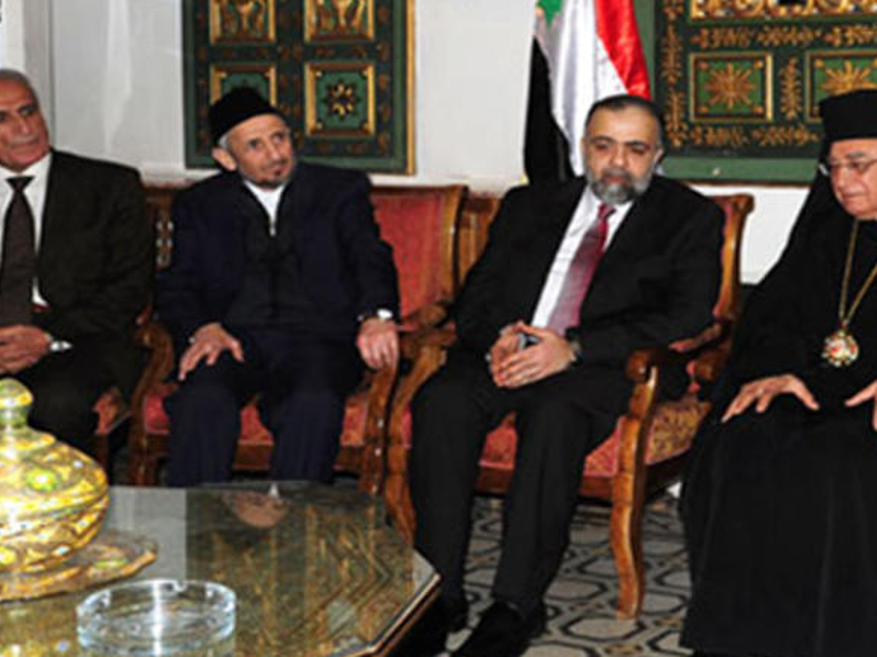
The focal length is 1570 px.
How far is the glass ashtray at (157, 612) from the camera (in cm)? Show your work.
Opposite edges: (76, 617), (237, 617)
True span ≈ 23.0 cm
Span in pixels = 237 - 76 = 161 px
Distance = focal length × true span / span in pixels = 1570 × 23.0 / 161 = 224.3 cm
